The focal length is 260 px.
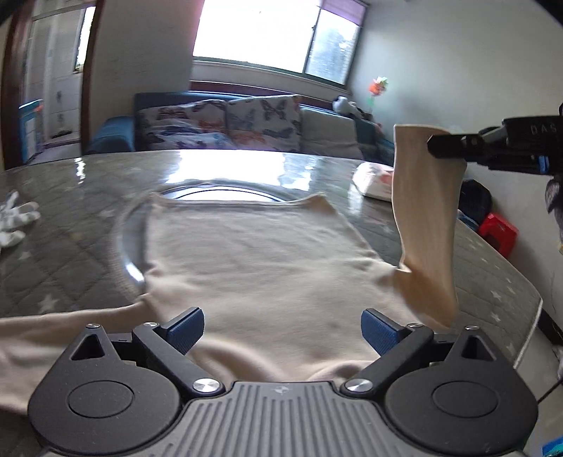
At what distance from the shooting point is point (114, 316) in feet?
0.546

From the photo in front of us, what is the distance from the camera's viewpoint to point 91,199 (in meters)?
0.314

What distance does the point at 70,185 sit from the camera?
0.333 meters

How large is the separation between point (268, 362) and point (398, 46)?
328.8 cm

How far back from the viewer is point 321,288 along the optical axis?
26.9 centimetres

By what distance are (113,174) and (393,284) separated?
0.484 m

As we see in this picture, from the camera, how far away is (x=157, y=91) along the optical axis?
1.495 metres

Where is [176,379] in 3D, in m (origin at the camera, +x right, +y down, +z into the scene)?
(-0.031, 0.038, 0.063)

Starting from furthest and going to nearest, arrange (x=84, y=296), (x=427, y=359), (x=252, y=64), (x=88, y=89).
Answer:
(x=252, y=64)
(x=88, y=89)
(x=84, y=296)
(x=427, y=359)

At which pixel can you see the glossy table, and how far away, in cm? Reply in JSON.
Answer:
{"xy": [225, 165], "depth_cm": 51.6}

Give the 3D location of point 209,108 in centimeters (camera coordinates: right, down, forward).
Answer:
(-51.6, -96.5, 158.9)

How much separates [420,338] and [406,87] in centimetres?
300.1

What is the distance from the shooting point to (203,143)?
4.888 feet

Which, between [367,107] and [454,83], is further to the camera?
[367,107]

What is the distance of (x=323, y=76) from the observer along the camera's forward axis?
2.733 metres

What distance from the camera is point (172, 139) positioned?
139.6 centimetres

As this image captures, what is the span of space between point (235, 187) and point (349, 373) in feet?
1.154

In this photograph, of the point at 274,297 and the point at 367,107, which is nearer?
the point at 274,297

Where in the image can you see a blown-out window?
[258, 33]
